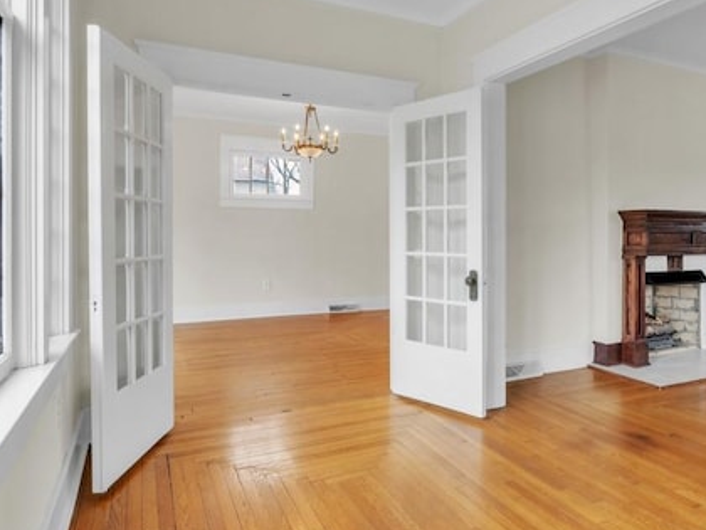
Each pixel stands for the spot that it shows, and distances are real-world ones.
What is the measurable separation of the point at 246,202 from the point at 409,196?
12.6 ft

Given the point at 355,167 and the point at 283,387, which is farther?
the point at 355,167

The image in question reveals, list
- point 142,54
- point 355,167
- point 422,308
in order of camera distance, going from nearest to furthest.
point 142,54, point 422,308, point 355,167

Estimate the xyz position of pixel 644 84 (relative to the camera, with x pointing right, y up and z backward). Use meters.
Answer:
(2.62, 1.62, -4.37)

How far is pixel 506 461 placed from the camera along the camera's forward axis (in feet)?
8.72

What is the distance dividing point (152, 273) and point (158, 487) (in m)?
1.07

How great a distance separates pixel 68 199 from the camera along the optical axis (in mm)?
2463

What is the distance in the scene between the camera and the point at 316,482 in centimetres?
253

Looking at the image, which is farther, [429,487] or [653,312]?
[653,312]

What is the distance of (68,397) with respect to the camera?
2.50 m

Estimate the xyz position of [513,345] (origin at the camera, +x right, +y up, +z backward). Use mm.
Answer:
(1288, -637, -4087)

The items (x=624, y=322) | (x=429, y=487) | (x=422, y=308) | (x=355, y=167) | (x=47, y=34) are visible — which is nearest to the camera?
(x=47, y=34)

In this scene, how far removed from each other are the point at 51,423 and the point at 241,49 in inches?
90.9

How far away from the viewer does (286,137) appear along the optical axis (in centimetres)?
713

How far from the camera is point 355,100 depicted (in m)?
3.56

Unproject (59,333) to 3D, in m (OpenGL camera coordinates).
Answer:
(-1.28, -0.30, -2.47)

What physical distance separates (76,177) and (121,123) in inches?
15.9

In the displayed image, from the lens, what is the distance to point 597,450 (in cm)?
275

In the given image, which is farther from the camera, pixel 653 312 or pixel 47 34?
pixel 653 312

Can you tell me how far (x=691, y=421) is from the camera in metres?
3.10

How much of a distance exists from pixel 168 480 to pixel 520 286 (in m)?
2.77

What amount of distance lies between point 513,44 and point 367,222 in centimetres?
483

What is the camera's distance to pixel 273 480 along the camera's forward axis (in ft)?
8.41
